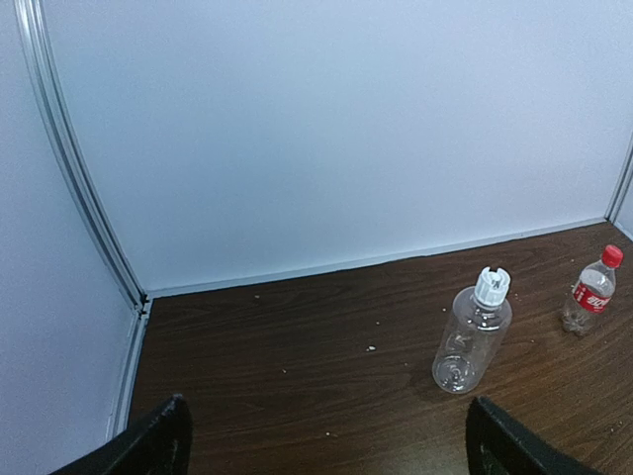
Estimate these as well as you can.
Q: Which way, right or left, is the wrong direction to pan the camera to centre the bottle at pixel [480, 319]? Answer in JSON.
A: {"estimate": "left"}
Q: Counting pixel columns from the left edge, does the white cap at pixel [493, 284] come before the middle column? Answer in JSON.
A: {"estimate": "no"}
